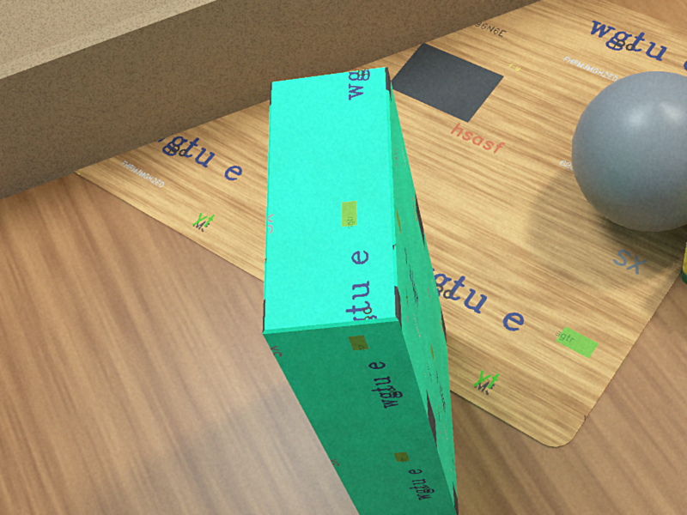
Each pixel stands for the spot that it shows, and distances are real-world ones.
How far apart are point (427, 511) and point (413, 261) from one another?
115 millimetres

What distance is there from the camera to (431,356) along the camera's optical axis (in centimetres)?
36.8

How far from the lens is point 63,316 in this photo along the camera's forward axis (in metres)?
0.503

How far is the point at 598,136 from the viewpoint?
16.98 inches

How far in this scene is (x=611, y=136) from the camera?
16.77 inches

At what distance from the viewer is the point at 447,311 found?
0.466 m

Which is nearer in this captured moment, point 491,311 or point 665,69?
point 491,311

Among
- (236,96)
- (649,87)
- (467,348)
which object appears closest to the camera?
(649,87)

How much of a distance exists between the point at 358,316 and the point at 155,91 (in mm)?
278

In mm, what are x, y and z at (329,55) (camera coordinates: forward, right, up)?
(536, -7, 101)

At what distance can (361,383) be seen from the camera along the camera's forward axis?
1.008 ft

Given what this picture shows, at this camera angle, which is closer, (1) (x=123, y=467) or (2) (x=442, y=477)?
(2) (x=442, y=477)

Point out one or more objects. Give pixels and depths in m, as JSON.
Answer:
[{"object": "ball", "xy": [635, 151], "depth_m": 0.420}]

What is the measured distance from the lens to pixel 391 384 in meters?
0.308

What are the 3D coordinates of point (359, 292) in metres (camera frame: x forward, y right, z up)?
(0.281, 0.004, -0.009)

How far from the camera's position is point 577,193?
1.593ft

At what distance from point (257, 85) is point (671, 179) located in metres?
0.215

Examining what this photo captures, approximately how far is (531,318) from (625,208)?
62 mm
